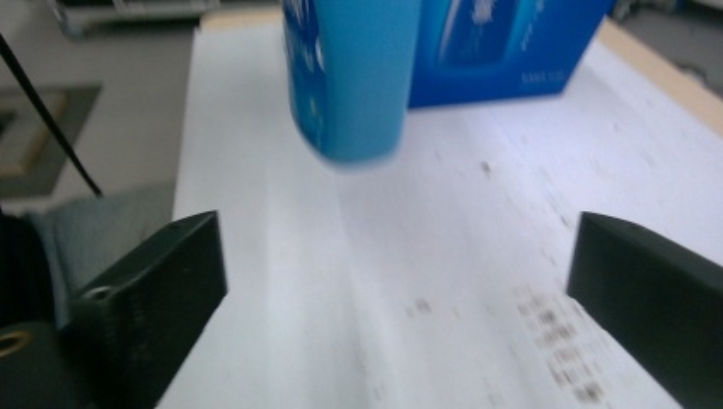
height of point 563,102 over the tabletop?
0.0 cm.

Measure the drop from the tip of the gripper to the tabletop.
13.5 cm.

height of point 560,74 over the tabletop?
2.8 cm.

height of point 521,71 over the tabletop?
3.6 cm.

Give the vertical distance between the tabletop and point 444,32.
8.0 cm.

